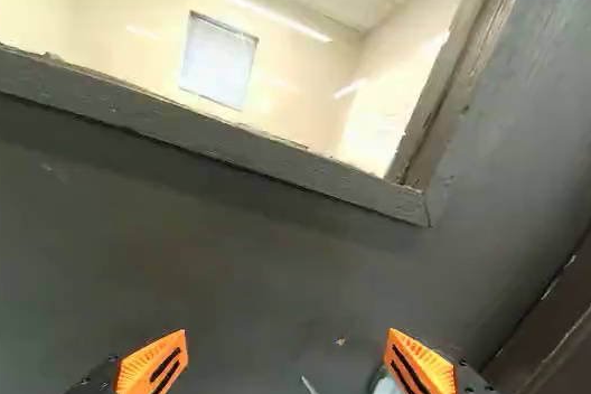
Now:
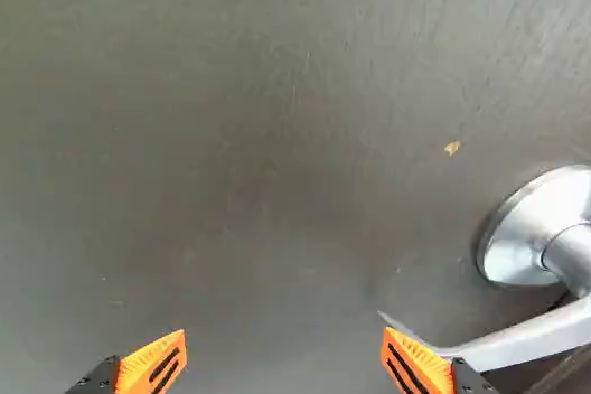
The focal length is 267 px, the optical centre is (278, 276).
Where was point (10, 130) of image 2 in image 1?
[52, 327]
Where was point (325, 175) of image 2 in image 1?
[261, 354]
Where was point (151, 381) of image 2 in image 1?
on the gripper
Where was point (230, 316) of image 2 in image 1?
out of view
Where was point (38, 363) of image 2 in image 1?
out of view
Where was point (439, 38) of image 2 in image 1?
[324, 295]
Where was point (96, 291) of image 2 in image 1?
out of view
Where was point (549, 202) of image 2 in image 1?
hidden
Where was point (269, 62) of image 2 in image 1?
[226, 303]
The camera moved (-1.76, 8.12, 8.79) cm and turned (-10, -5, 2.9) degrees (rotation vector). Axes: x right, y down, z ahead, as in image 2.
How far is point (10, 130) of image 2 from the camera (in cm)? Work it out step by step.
Match in image 1: (52, 327)
Lens distortion: too large to triangulate
Estimated depth ≈ 12.7 cm
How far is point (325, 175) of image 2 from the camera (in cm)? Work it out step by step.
Match in image 1: (261, 354)
Lens distortion: small
Corrected for the turn = (261, 354) rotated by (10, 5, -2.9) degrees = (287, 305)
Parallax in y = 305 − 175 = 130 px
Pixels from centre = 305 − 276 = 29 px
Depth = (focal length × move down − pixels from centre × move ahead) / parallax = (267 × 8.12 − 29 × 8.79) / 130 = (2168.04 − 254.91) / 130 = 1913.13 / 130 = 14.7 cm
